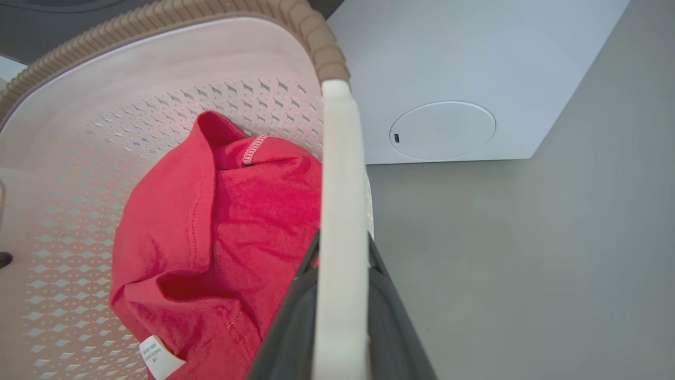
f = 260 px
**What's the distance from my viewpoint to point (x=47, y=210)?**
About 19 centimeters.

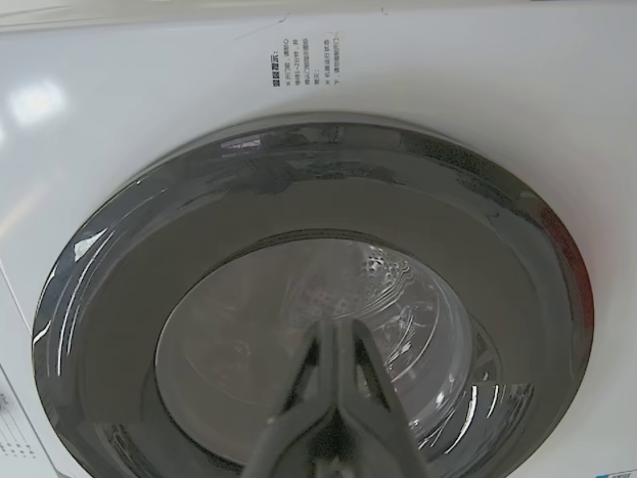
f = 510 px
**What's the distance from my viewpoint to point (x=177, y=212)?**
About 34 centimeters.

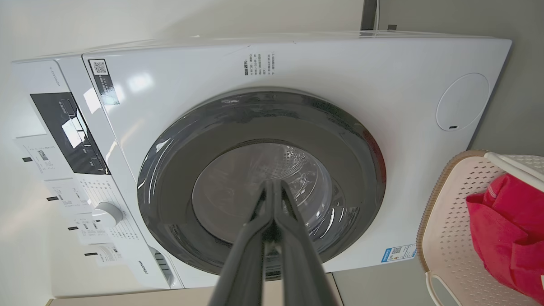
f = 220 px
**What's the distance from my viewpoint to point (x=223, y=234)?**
About 50 centimeters.

